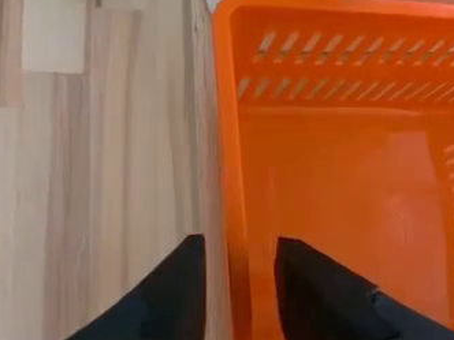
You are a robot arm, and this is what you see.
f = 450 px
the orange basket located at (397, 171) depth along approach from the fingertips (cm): 9
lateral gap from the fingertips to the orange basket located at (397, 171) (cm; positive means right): +7
